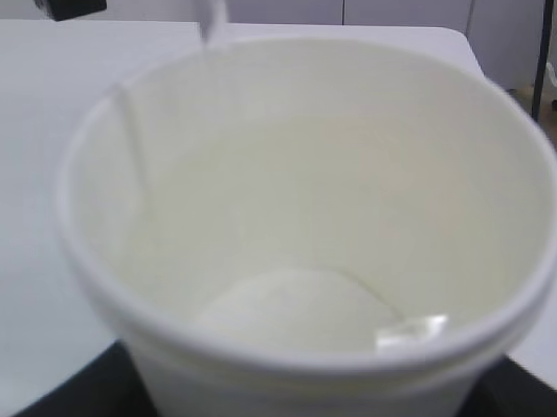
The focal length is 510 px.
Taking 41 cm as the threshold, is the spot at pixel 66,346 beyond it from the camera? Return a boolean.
False
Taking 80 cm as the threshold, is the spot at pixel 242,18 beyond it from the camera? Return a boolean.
True
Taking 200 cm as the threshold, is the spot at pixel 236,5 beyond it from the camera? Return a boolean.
False
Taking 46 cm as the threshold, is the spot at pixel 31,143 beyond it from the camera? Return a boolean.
False
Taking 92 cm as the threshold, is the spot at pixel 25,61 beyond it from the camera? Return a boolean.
False
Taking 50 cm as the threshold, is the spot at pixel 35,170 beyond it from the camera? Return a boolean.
False
